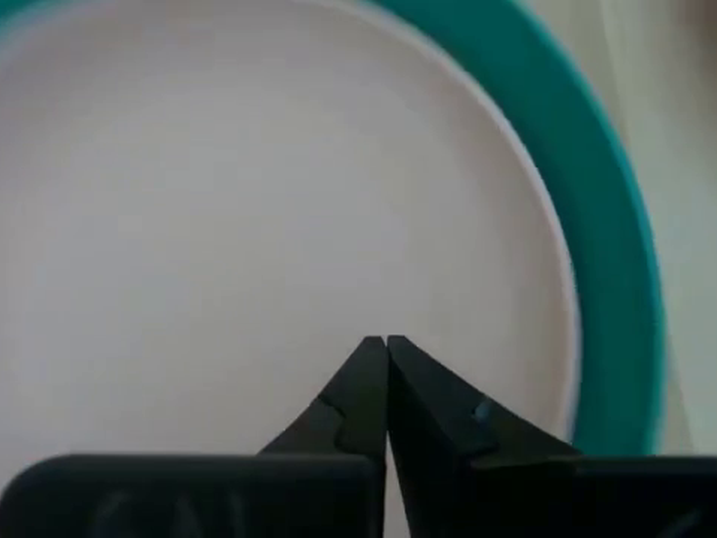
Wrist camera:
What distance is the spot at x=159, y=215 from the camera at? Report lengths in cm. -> about 15.9 cm
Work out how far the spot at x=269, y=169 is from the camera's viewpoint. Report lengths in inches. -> about 6.4 in
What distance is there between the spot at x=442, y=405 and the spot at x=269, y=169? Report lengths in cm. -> about 11.3 cm
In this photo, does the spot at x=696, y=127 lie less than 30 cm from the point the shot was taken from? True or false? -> true
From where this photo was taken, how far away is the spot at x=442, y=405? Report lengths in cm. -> about 7.4 cm
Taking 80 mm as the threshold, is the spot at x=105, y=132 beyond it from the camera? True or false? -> true
